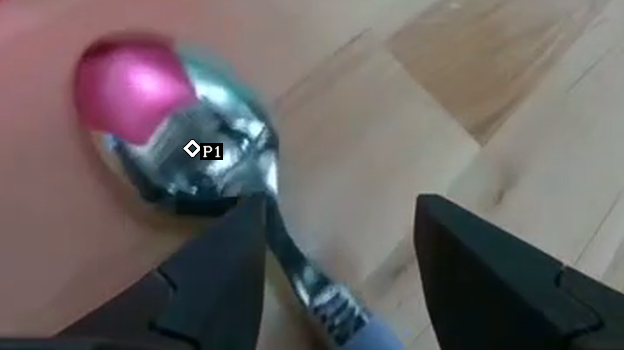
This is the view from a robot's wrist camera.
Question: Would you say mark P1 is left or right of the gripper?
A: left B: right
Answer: A

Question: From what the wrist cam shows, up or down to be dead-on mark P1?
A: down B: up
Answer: B

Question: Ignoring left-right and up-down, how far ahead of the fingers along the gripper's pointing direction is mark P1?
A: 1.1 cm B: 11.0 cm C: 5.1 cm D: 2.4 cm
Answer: A

